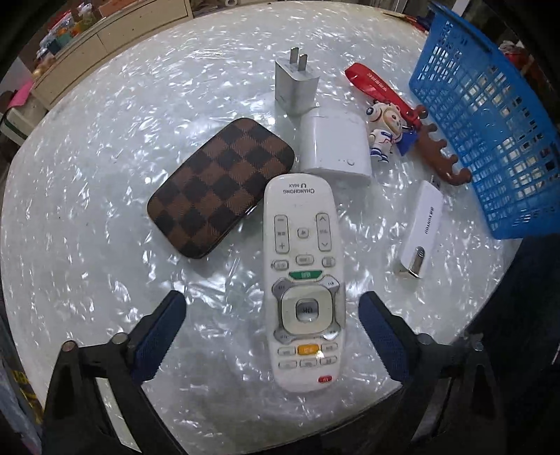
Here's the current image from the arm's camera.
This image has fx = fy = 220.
Which sits closer to the camera, point (357,186) or point (316,306), in this frame? Answer in a sentence.
Answer:
That would be point (316,306).
How far apart, point to point, are point (396,176) and point (357,186)? Answer in millimetres. Answer in a sentence.
Answer:
It's about 53 mm.
Could you estimate how far point (314,173) is from the camera? Answer in millimetres. Answer in a sentence.
Answer:
Point (314,173) sits about 139 mm away.
Where along the depth axis is point (132,294), counting from the camera? Answer in millimetres. Answer in a sentence.
Answer:
It's roughly 145 mm from the lens.
Give the depth of point (390,238) relative to the camera. Answer in millimetres. Answer in a sentence.
Answer:
I'd estimate 156 mm.
Depth of point (396,176) minus depth of point (435,215)? Answer in millimetres. Tell me briefly.
Answer:
Roughly 22 mm farther from the camera.
distance point (316,306) and point (132,294)
Answer in millimetres. Tell me briefly.
Answer:
Approximately 145 mm.
Roughly how far is point (435,215) from point (390,238) in the actual scene? Answer in millimetres. Tell me briefly.
Answer:
48 mm
